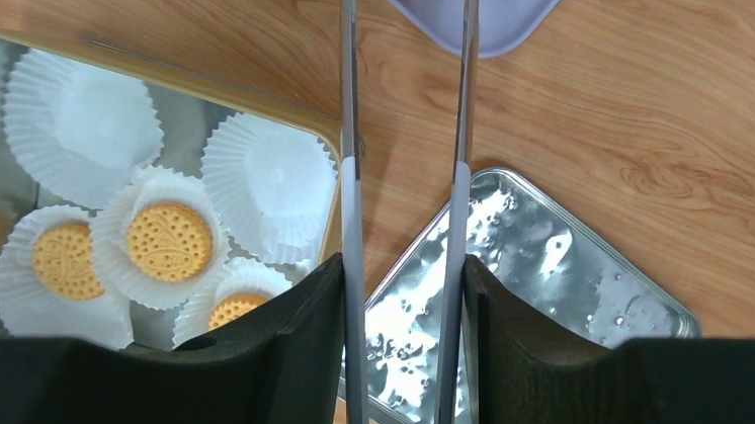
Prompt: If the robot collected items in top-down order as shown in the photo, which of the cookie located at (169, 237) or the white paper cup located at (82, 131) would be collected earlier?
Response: the white paper cup

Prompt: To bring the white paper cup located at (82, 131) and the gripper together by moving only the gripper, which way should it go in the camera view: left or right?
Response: left

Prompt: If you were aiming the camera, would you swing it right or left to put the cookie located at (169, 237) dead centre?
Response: left

